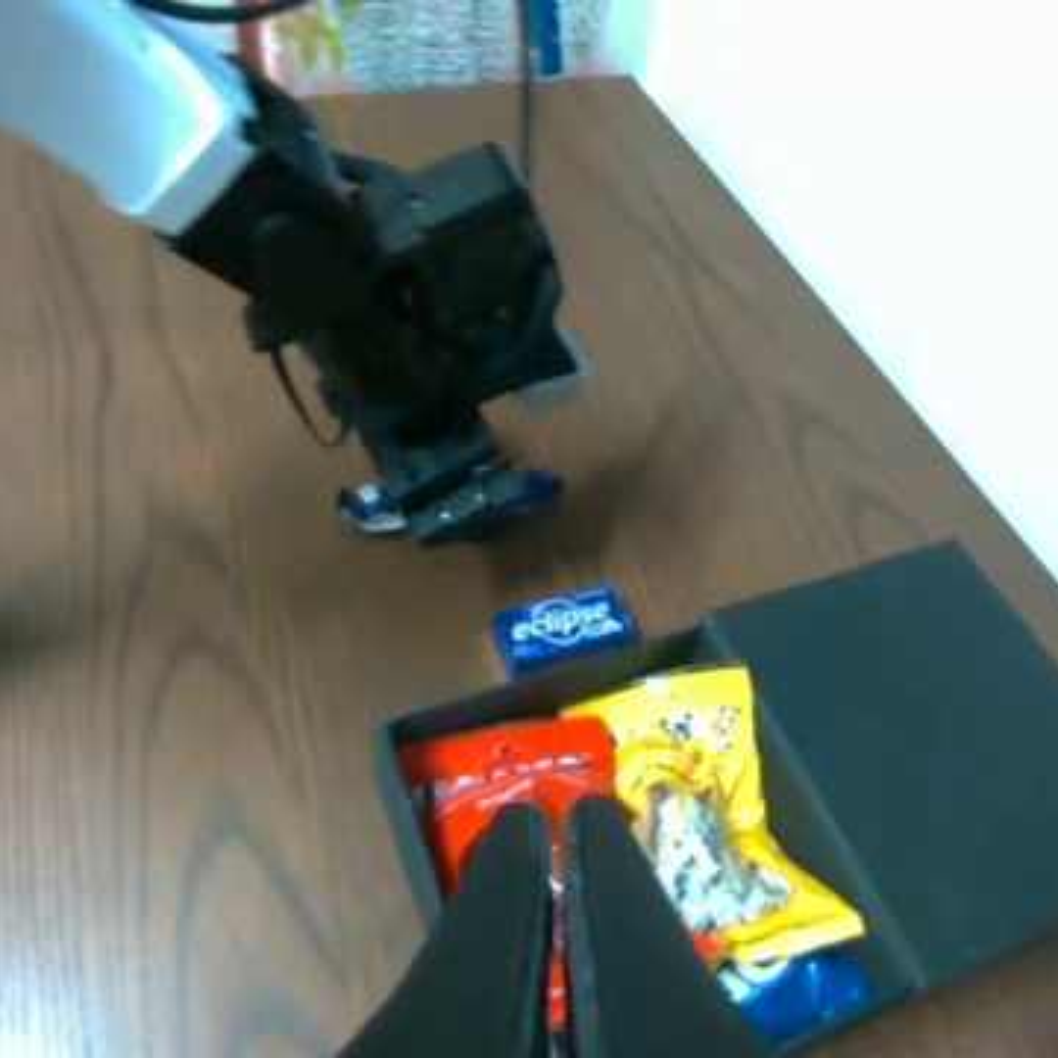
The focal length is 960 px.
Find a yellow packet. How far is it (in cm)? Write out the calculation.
Pixel: (750, 900)
Opposite edges: (649, 680), (775, 956)
Apparent size = sqrt((775 - 649)^2 + (956 - 680)^2) = 303 px
Physical size ≈ 14.4 cm
Depth = focal length * physical size / apparent size = 960 * 14.4 / 303 = 45.6 cm
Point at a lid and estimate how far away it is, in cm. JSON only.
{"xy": [1006, 821], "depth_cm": 46.0}
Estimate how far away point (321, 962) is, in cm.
45.7
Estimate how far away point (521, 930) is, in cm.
7.2
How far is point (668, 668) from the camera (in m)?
0.528
